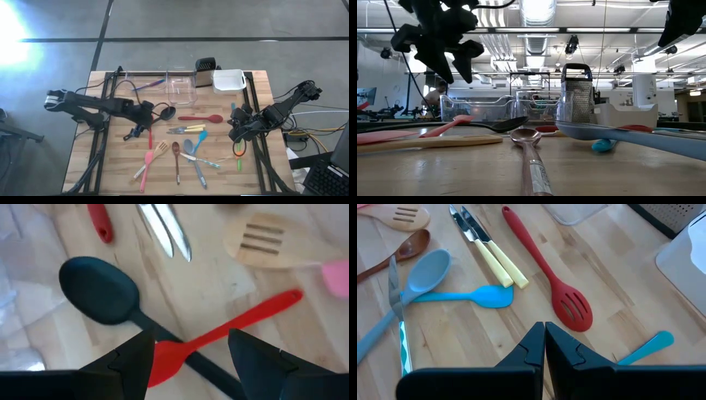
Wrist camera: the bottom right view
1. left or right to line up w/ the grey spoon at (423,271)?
left
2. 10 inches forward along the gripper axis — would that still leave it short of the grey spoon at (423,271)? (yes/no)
no
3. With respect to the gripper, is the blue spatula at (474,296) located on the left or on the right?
left
